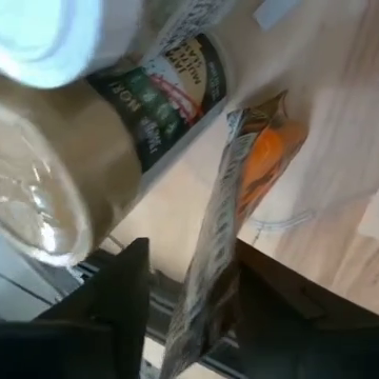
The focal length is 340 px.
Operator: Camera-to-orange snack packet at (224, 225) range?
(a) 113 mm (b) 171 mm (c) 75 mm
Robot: (c)
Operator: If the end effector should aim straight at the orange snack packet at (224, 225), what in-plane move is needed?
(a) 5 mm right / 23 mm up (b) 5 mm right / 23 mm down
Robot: (a)
